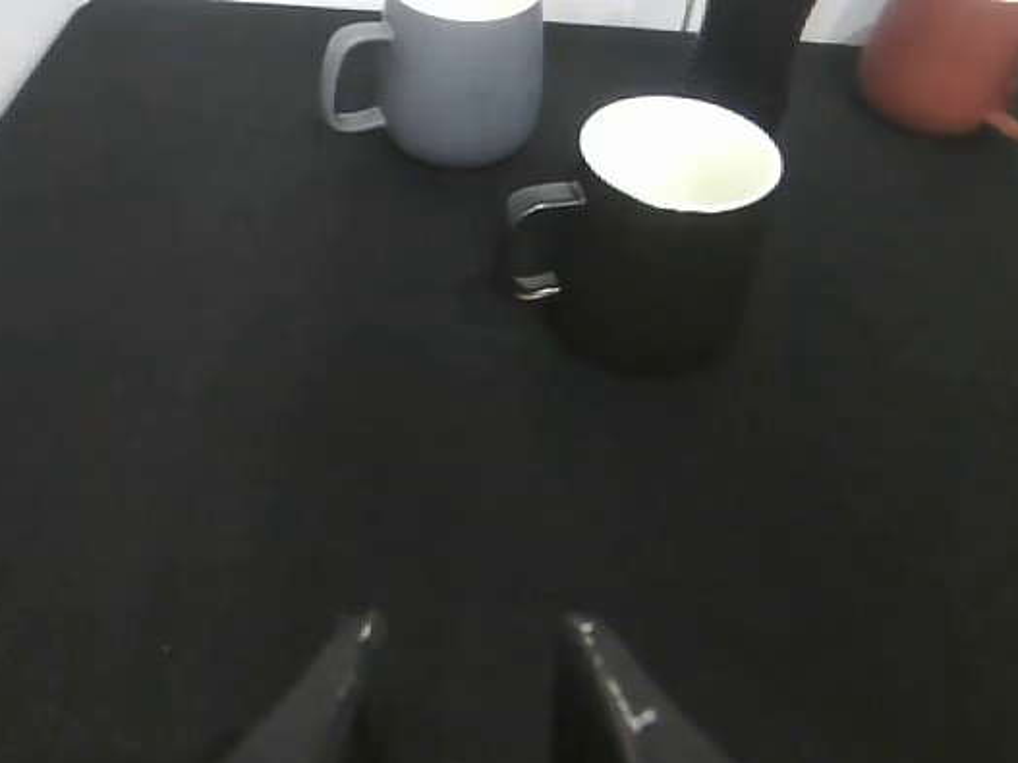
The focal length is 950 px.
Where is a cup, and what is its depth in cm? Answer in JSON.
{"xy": [460, 58], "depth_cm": 46.2}
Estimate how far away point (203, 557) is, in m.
0.333
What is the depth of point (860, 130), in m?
0.553
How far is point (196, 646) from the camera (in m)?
0.310
